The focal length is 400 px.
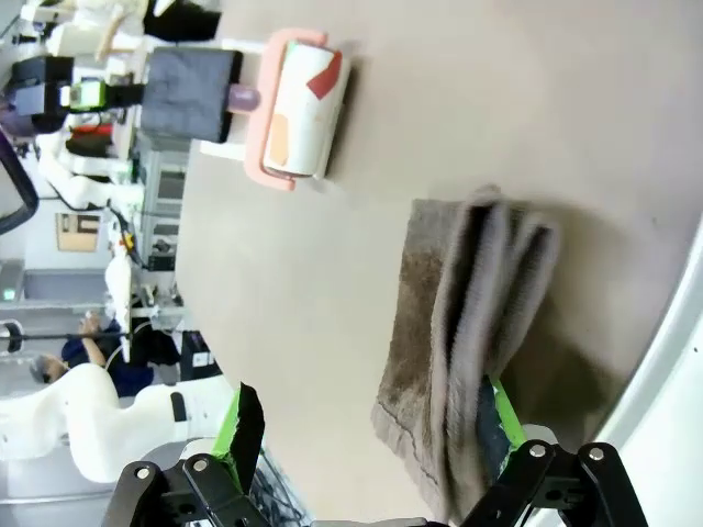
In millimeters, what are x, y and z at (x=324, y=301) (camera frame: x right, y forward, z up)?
(-25, 353, -26)

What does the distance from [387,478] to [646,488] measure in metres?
0.202

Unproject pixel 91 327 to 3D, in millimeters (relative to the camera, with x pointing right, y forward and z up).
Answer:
(-1788, 2332, -385)

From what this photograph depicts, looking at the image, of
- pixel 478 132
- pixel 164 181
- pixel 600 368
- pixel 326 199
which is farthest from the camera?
pixel 164 181

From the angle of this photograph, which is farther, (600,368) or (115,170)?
(115,170)

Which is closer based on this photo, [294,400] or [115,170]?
[294,400]

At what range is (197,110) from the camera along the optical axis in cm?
30.7

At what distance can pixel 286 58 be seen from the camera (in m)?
0.289

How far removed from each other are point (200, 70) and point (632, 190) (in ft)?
1.067

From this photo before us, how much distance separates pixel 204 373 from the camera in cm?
216.4

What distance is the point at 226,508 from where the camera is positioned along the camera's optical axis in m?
0.078

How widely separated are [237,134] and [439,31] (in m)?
0.188

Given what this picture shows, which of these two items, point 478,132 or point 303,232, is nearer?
point 478,132

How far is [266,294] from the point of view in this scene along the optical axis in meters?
0.444

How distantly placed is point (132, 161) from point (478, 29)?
2.417 m

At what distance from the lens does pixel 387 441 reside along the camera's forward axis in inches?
10.65

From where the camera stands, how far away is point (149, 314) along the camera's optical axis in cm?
211.8

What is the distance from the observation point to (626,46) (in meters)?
0.145

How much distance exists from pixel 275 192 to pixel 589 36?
0.339 meters

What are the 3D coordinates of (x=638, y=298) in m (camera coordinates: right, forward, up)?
(0.134, 0.154, -0.012)

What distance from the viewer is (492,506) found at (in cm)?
7.1

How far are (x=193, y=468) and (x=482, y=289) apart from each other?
0.116 metres

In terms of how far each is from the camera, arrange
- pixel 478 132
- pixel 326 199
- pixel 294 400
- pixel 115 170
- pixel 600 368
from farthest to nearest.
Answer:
pixel 115 170 → pixel 294 400 → pixel 326 199 → pixel 478 132 → pixel 600 368
